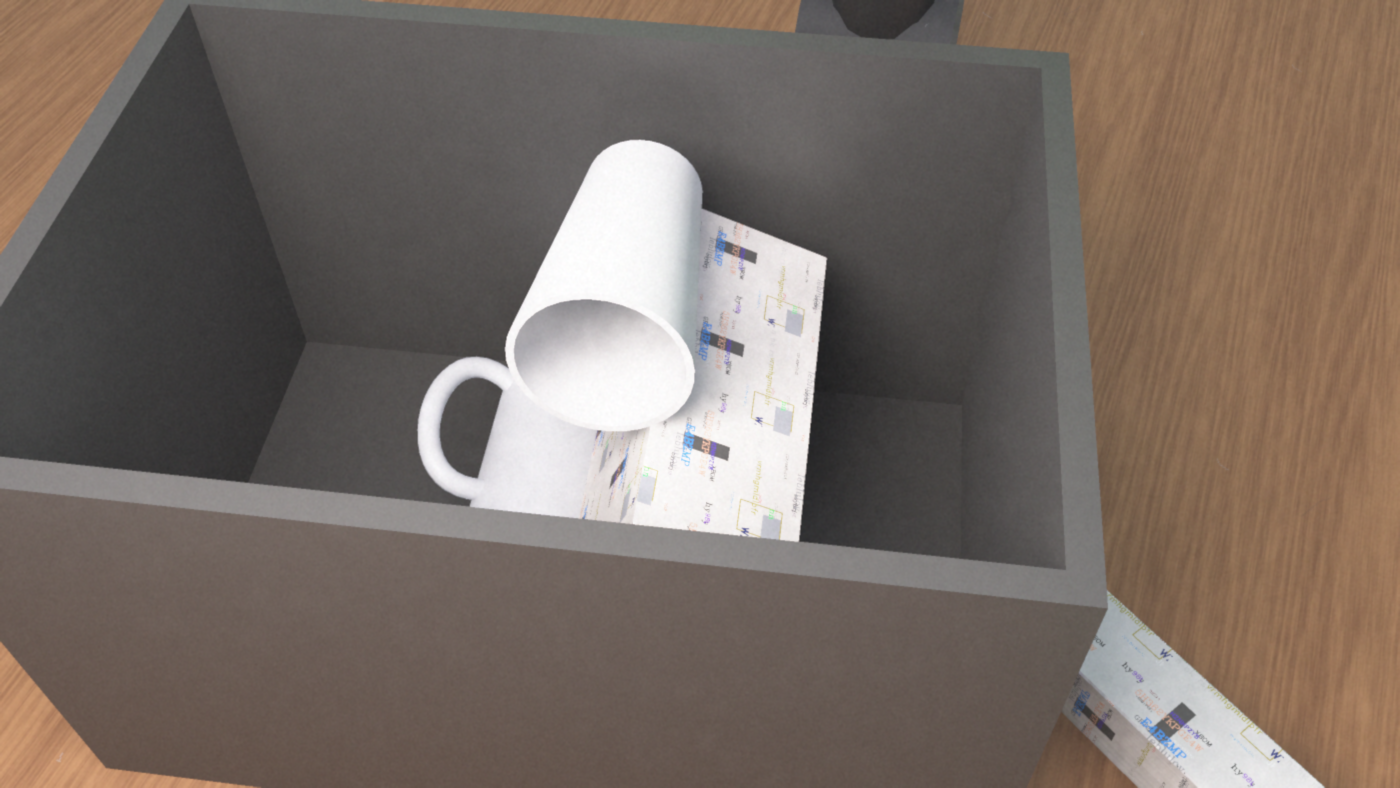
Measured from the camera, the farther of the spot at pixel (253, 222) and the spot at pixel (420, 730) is the spot at pixel (253, 222).
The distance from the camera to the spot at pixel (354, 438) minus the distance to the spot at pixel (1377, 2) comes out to -0.24 m.
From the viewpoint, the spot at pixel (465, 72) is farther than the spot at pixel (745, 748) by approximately 0.09 m.
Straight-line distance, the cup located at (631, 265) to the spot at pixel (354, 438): 0.27 m.
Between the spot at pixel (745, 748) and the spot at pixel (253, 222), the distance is 0.36 m.
